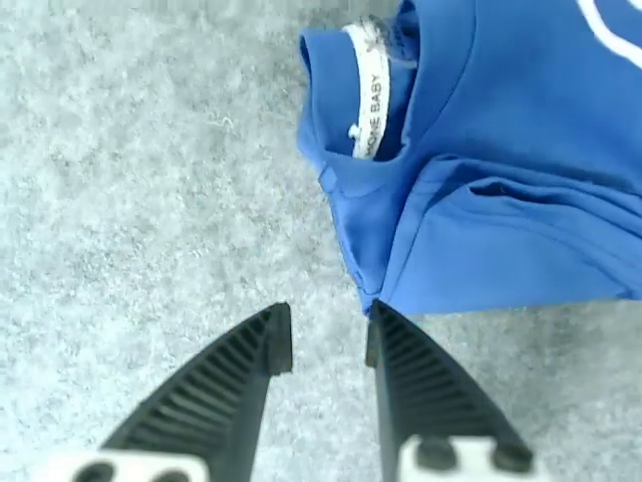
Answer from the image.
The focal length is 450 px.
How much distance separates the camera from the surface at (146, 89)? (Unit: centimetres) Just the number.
18.0
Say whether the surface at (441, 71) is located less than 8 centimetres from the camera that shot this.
nope
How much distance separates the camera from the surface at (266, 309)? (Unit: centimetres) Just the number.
12.9
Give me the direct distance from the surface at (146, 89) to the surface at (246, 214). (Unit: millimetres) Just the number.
62
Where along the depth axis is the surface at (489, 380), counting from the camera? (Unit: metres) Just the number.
0.230
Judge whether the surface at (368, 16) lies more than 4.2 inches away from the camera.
yep
